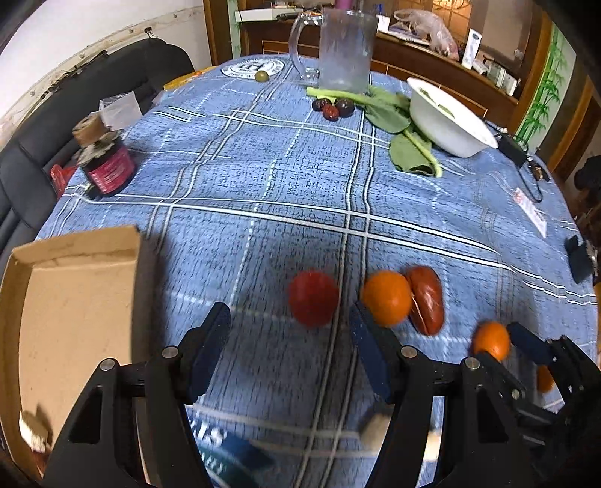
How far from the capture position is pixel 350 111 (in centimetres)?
25.9

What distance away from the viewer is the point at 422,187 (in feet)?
0.615

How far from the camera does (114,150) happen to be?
168mm

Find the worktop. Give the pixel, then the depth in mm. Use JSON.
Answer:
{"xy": [300, 180], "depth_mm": 195}

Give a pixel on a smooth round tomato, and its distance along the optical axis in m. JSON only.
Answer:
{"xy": [313, 298], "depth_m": 0.123}

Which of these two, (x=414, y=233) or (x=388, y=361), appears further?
(x=414, y=233)

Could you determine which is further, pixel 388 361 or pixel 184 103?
pixel 184 103

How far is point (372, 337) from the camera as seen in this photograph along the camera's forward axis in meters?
0.084

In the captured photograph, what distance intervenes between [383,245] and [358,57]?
26.8 centimetres

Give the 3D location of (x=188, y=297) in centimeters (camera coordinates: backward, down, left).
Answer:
(-14.5, 3.5, 6.9)

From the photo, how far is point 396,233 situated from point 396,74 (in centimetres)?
76.8

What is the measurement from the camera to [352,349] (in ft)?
0.426

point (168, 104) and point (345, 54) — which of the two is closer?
point (345, 54)

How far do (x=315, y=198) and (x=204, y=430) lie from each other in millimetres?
187

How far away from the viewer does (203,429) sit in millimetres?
100

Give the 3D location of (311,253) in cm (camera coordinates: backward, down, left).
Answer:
(-16.3, 0.5, -1.5)

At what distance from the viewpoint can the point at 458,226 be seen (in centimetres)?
17.3

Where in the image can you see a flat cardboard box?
(75,307)

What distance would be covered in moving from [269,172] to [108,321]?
18.3cm

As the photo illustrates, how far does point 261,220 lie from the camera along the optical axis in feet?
0.570

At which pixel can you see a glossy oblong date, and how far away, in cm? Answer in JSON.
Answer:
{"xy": [426, 300], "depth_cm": 12.0}
